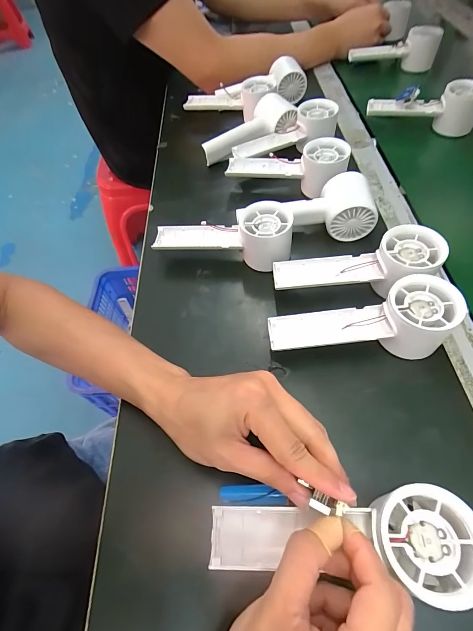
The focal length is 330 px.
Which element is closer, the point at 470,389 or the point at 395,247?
the point at 470,389

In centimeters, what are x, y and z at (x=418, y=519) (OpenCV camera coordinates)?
(10.9, 12.3, 19.6)

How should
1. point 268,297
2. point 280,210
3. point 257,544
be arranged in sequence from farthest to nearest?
point 268,297 → point 280,210 → point 257,544

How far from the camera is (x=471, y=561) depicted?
0.591 feet

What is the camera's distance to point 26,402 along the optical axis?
1.289 meters

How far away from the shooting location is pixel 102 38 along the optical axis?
22.35 inches

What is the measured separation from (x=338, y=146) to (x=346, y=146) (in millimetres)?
13

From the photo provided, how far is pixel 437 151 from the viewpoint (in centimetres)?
53.4

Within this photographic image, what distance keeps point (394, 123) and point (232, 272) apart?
1.272ft

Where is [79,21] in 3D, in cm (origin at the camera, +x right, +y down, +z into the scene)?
(-26.6, -49.8, 55.1)

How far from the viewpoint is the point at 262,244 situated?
33.7 centimetres

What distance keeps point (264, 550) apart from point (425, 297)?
0.768 feet

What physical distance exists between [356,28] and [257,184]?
1.471 feet

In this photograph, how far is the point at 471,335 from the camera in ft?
1.011

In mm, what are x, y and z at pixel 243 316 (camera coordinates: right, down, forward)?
(7, 1, 342)

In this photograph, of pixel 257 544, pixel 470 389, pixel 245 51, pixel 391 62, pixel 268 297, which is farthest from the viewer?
pixel 391 62

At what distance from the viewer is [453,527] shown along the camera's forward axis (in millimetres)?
190

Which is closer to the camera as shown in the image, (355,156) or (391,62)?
(355,156)

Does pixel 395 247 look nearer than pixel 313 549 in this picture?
No

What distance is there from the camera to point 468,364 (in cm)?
29.6

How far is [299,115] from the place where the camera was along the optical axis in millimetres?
462

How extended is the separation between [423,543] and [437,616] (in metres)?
0.066

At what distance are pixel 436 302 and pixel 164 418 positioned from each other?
242 millimetres
